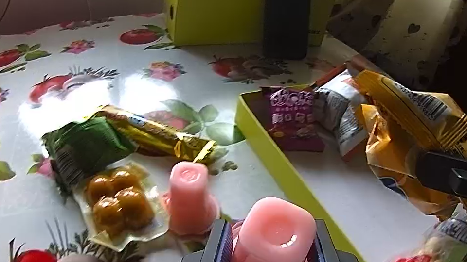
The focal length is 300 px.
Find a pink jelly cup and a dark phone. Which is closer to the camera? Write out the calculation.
Pink jelly cup: at (274, 245), depth: about 9.4 cm
Dark phone: at (288, 7), depth: about 41.6 cm
Compare the depths: 9.4 < 41.6
Closer: pink jelly cup
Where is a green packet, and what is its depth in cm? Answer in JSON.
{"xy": [88, 145], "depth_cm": 21.0}
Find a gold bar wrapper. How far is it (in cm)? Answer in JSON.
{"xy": [161, 133], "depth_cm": 24.7}
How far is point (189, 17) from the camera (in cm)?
39.7
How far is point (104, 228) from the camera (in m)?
0.180
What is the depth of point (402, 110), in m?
0.134
